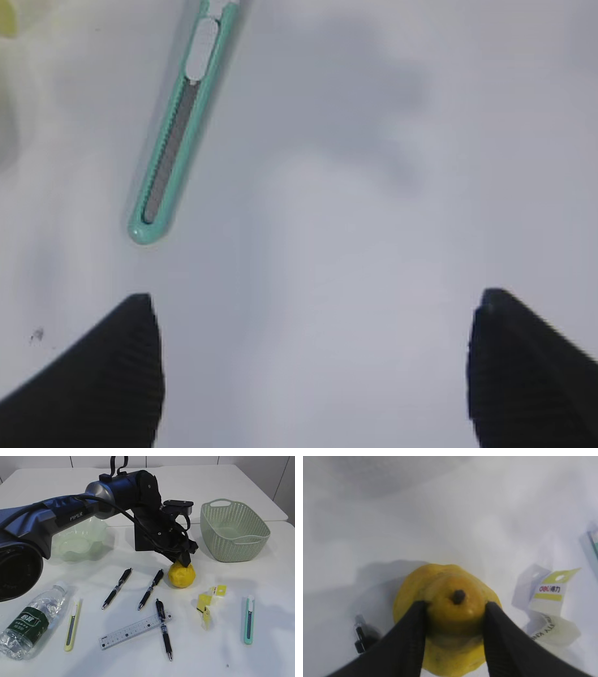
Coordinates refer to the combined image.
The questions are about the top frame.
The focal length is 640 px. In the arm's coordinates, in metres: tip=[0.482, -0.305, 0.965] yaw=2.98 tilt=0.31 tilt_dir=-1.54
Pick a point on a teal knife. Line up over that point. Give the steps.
Teal knife: pixel (181, 117)
Spot straight below the gripper: (326, 186)
Error right in the image ≈ -0.064 m
Error up in the image ≈ 0.032 m
Image right, in the arm's axes = (cos(yaw), sin(yaw)) = (cos(2.98), sin(2.98)) = (-0.987, 0.161)
Image up, in the arm's axes = (-sin(yaw), cos(yaw)) = (-0.161, -0.987)
Move = error right × image right + error up × image up = -0.064 × (-0.987, 0.161) + 0.032 × (-0.161, -0.987) = (0.058, -0.042) m
Goal = tip + move = (0.482, -0.305) + (0.058, -0.042) = (0.540, -0.347) m
Distance to move = √(0.058² + (-0.042)²) = 0.072 m
Already lined up (within 0.02 m)? 0.072 ≥ 0.02, so no
